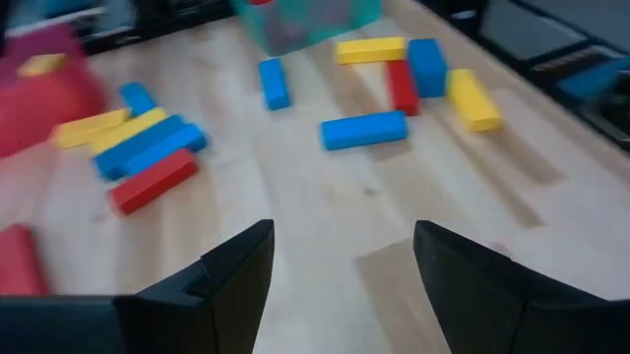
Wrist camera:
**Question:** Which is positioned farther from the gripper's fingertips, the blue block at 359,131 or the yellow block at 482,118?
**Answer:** The yellow block.

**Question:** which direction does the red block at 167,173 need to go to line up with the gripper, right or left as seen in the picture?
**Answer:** Right.

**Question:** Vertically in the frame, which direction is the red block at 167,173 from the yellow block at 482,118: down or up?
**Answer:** Down.

